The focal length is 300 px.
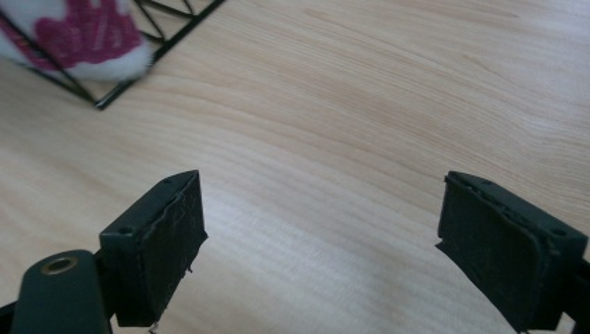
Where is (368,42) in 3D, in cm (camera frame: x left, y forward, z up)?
(-5.1, 20.7, 8.5)

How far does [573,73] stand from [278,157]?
0.191m

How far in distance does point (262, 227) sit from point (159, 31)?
158 mm

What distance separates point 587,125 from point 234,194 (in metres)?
0.198

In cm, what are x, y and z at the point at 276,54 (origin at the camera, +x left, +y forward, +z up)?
(1.2, 20.4, 7.6)

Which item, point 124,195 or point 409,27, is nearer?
point 124,195

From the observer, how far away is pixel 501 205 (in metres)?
0.073

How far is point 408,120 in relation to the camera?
0.571ft

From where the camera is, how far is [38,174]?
0.537 feet

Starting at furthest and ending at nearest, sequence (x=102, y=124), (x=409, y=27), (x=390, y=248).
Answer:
1. (x=409, y=27)
2. (x=102, y=124)
3. (x=390, y=248)

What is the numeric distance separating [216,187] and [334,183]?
0.201 feet

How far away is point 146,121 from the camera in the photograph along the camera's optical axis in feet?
0.590

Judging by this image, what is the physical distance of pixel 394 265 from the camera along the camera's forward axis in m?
0.135

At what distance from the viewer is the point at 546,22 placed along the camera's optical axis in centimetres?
21.0

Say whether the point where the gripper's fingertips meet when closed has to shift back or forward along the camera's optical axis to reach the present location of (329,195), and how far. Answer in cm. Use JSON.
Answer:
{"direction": "forward", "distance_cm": 4.1}

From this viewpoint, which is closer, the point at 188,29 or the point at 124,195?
the point at 124,195

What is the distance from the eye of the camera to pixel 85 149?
0.171 m

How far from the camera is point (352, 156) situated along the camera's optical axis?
16.4cm

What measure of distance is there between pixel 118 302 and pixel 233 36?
0.195 m

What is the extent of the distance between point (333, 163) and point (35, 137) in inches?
6.87

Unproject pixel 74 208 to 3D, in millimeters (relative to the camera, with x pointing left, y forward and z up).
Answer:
(112, 153, -21)

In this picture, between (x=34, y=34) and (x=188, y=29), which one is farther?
(x=188, y=29)

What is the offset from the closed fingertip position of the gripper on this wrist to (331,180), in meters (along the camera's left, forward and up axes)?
(-0.011, 0.045, 0.000)

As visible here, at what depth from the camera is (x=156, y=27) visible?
0.207m

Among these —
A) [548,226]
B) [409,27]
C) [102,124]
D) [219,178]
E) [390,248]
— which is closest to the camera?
[548,226]

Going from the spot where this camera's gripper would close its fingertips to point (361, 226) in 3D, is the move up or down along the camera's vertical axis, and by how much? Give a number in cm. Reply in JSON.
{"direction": "down", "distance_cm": 2.2}

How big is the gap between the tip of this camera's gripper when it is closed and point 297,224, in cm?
4.1
